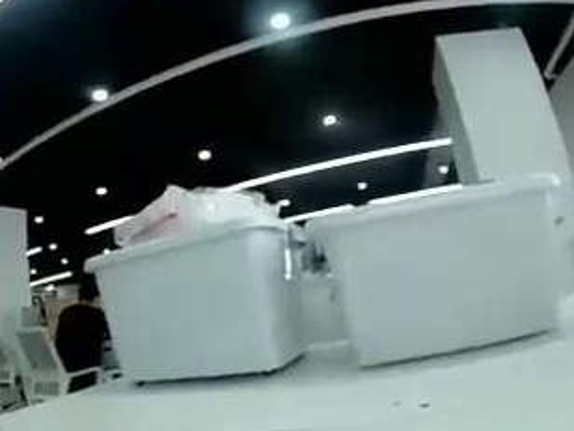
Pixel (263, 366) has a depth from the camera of 64.1 cm.
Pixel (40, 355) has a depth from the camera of 211.2 cm.
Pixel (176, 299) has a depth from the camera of 68.1 cm.
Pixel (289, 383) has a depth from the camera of 56.0 cm.
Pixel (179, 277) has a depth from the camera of 67.8 cm.
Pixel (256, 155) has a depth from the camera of 495.3 cm.
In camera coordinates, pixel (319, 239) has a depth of 58.3 cm.
